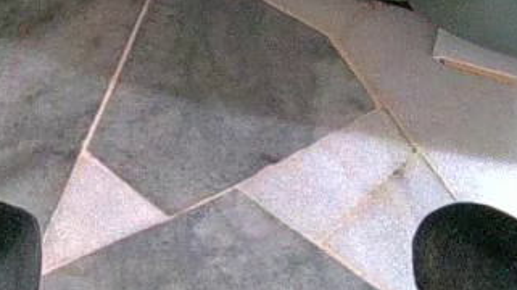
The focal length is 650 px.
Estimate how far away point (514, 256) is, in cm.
8.0
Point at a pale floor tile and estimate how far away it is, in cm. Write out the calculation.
Position in the image: (100, 211)
Endpoints: (73, 171), (105, 244)
Apparent size = √((105 − 73)² + (244 − 171)²) = 80 px
Actual size ≈ 8.0 cm
Depth = focal length × actual size ÷ apparent size = 650 × 8.0 ÷ 80 = 65.0 cm
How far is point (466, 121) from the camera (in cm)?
66.5
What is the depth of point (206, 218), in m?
0.65
